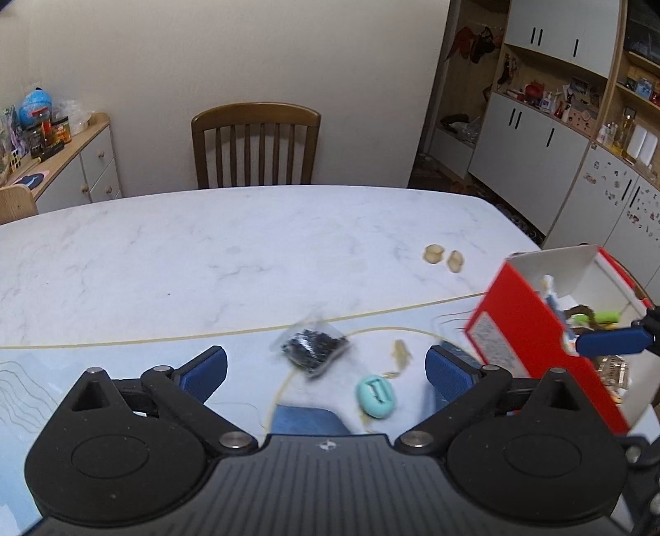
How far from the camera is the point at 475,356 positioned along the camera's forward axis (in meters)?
0.309

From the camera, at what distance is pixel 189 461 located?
49 millimetres

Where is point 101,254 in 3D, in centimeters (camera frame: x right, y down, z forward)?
(-31.5, -2.9, 34.8)

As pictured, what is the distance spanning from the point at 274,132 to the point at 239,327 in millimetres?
941

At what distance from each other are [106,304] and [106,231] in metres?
0.159

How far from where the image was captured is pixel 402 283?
15.09 inches

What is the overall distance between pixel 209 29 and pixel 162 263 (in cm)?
89.7

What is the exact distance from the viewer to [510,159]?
1.954 m

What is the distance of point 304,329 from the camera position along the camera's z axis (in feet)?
1.001

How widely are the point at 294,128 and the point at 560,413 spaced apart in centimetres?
113.7

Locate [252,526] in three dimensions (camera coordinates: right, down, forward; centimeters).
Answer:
(-1.1, 3.9, 3.5)

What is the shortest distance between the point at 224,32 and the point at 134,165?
1.940 ft

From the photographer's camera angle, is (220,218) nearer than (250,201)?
Yes

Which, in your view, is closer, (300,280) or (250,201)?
(300,280)

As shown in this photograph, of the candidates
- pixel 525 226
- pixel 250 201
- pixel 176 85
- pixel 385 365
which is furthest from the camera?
pixel 525 226

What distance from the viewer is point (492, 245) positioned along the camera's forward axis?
489 millimetres

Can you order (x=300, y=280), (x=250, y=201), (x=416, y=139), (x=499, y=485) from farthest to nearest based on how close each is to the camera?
(x=416, y=139)
(x=250, y=201)
(x=300, y=280)
(x=499, y=485)

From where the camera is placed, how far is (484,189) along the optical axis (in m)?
2.397

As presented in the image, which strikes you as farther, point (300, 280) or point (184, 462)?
point (300, 280)

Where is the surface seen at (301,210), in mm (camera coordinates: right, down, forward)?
(-40, -103, 480)

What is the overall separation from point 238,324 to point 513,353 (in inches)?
11.03

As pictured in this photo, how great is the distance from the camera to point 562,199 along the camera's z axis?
159.3 centimetres

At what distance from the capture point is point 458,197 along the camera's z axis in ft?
1.999
